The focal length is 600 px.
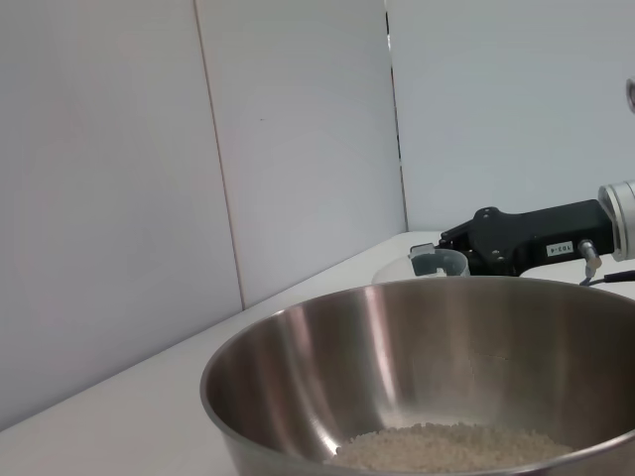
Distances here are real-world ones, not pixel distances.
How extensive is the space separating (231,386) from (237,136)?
40.9 centimetres

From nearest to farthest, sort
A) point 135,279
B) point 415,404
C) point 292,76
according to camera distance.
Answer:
point 415,404 < point 135,279 < point 292,76

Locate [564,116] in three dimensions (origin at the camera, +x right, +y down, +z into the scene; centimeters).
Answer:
(32.9, -16.2, 79.4)

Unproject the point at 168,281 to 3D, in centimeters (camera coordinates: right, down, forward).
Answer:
(-14.2, 4.1, 60.1)

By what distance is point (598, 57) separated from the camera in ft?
2.470

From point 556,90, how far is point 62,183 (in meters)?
0.615

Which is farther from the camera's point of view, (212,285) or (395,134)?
(395,134)

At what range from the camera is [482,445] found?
0.350 m

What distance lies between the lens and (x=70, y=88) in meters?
0.517

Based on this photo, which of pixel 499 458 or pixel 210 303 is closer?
pixel 499 458

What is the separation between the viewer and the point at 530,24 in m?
0.793

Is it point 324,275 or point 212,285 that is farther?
point 324,275

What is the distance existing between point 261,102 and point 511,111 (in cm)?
35.7

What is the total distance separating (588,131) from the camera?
2.562ft

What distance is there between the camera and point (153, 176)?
584 mm

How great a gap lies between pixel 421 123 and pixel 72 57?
1.794 ft

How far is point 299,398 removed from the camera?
0.361 metres

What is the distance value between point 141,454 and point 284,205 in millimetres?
388

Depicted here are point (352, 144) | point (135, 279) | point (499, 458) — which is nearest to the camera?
point (499, 458)

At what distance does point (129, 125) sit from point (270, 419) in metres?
0.338

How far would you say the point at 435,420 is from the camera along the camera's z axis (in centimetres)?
37.6

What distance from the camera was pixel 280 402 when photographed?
13.74 inches

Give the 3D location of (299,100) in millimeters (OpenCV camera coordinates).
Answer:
(-15, -175, 754)
